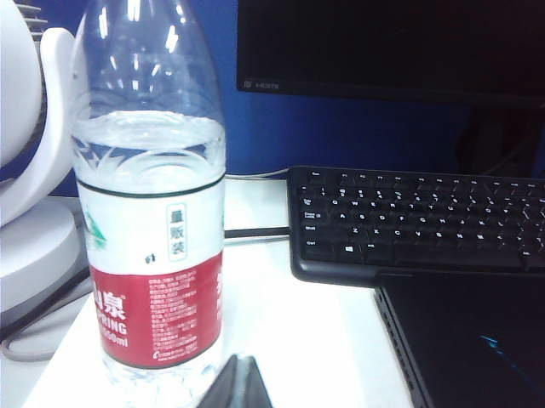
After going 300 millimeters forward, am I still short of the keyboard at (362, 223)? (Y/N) N
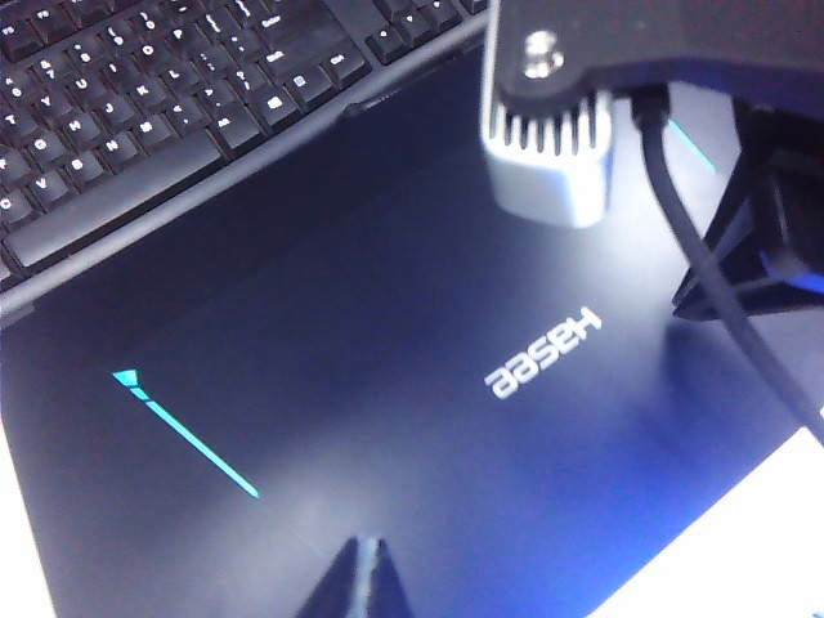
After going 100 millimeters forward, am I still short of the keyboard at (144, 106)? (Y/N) Y
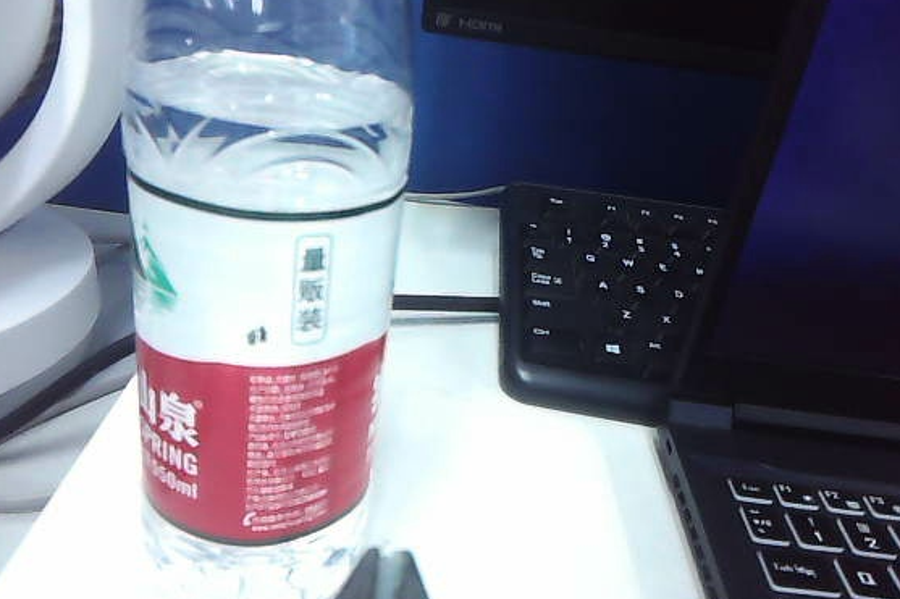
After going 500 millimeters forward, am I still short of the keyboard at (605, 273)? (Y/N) N
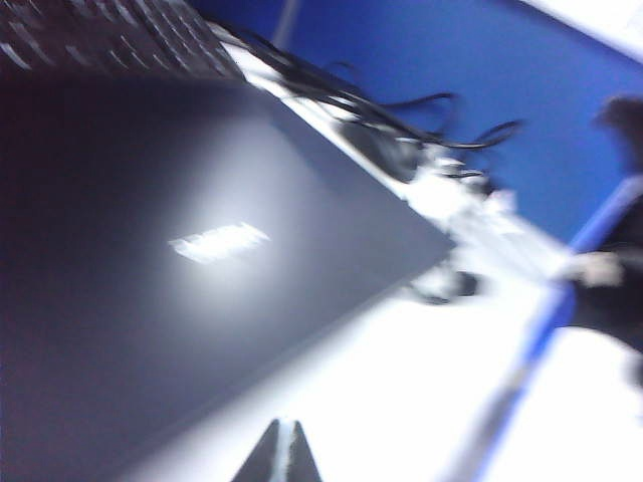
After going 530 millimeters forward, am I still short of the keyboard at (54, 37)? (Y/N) N
